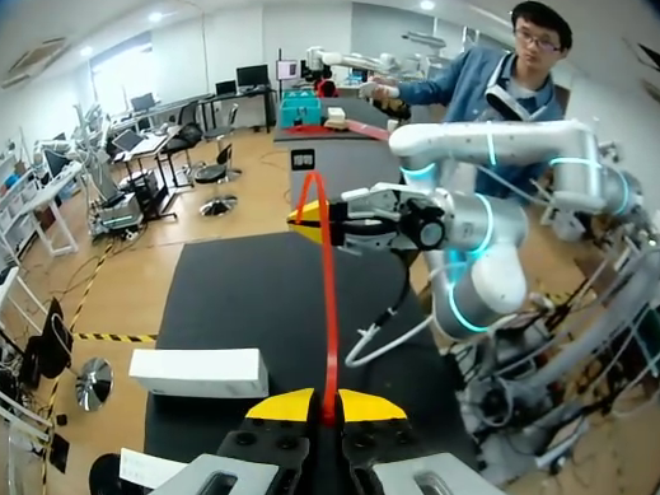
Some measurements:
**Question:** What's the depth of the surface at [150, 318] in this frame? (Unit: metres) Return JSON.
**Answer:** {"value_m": 1.465}

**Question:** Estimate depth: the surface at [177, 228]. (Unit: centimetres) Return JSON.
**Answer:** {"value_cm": 219.8}

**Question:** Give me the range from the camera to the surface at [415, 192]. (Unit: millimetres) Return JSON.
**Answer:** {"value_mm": 346}

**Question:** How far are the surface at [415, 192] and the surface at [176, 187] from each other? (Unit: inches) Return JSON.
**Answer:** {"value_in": 123.8}

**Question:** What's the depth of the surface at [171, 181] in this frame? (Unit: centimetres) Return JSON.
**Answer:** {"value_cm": 285.9}

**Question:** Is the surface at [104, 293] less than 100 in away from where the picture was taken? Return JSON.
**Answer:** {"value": true}

